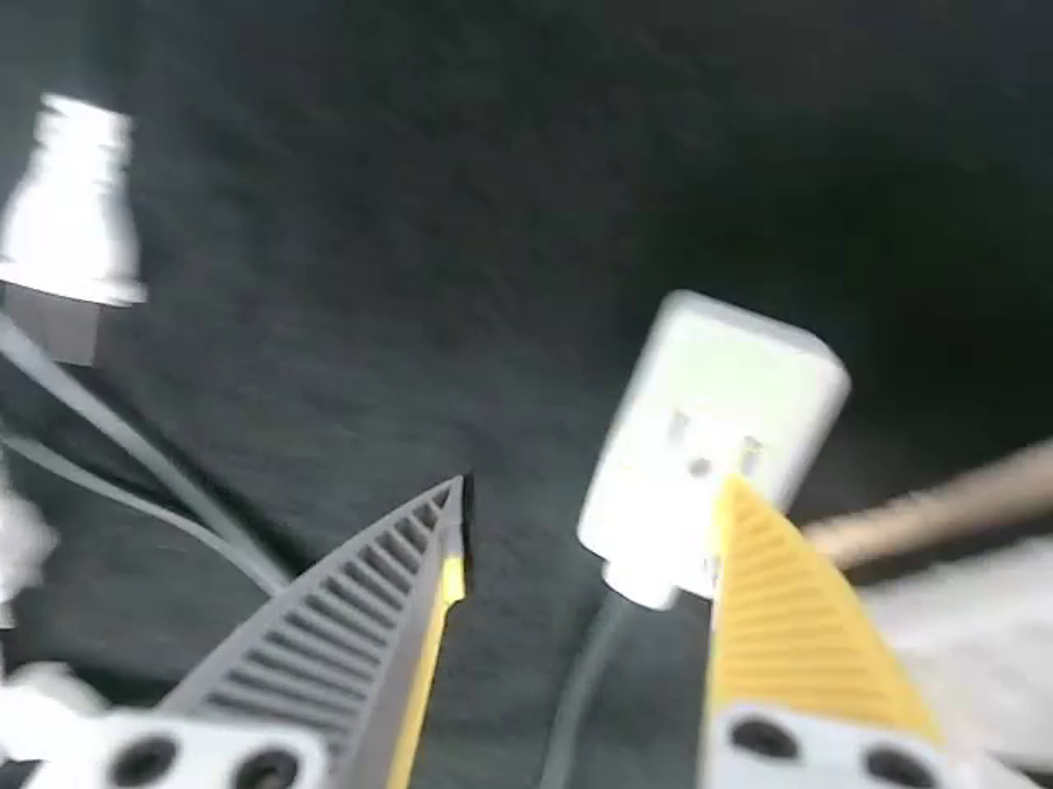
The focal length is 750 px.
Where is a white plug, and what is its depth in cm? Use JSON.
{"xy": [73, 212], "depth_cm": 15.3}
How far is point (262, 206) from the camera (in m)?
0.146
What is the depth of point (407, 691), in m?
0.094
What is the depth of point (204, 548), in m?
0.175
